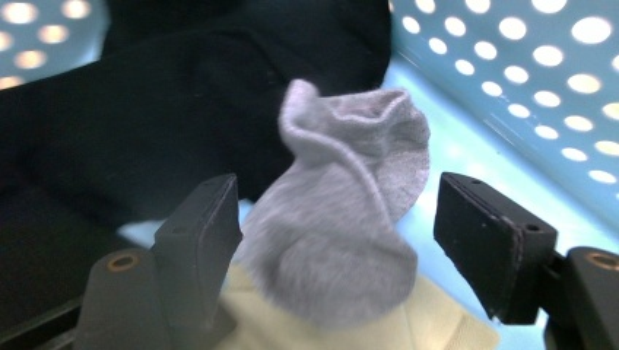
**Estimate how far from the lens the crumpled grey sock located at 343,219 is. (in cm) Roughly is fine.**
Roughly 10 cm.

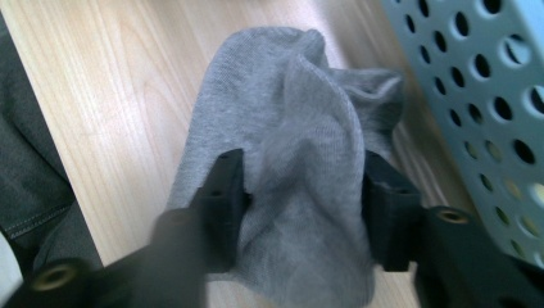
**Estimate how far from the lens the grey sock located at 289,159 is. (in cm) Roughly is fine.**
Roughly 11 cm.

